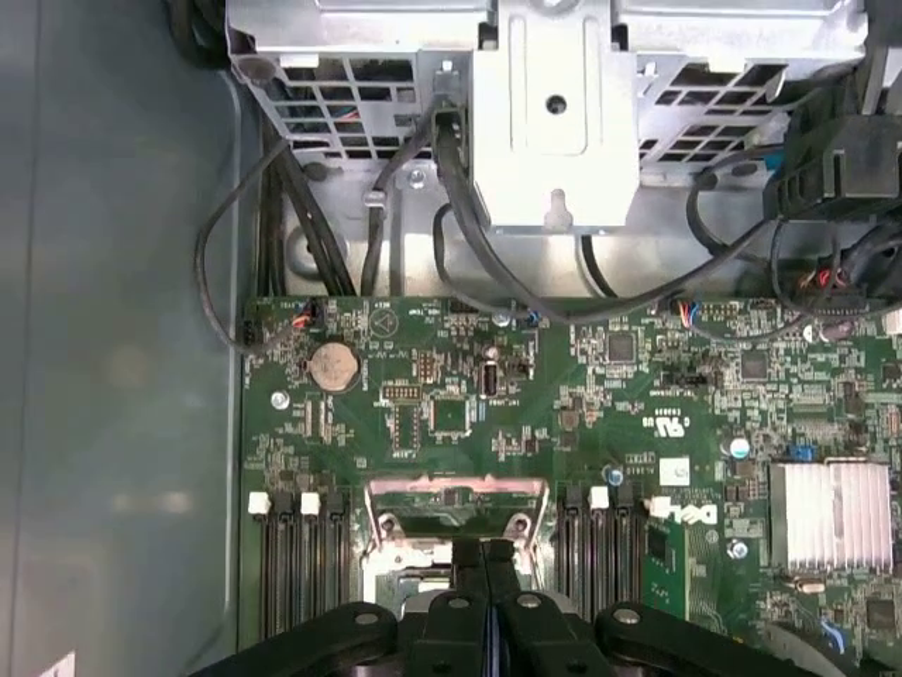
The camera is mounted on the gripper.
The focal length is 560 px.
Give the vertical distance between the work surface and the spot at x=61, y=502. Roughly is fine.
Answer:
Its height is 2 centimetres.
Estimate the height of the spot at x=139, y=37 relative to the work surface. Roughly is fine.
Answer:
Its height is 0 centimetres.
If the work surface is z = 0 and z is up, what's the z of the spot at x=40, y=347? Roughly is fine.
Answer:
Its height is 3 centimetres.
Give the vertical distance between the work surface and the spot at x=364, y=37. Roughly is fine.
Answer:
It's 0 centimetres up.
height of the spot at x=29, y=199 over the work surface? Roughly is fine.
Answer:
It's 4 centimetres up.
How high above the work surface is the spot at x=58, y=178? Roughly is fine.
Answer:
It's 3 centimetres up.
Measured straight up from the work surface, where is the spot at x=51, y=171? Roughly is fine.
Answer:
It's 3 centimetres up.
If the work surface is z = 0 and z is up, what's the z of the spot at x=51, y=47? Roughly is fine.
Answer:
Its height is 4 centimetres.
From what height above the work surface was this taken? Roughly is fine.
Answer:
The camera is at 15 centimetres.
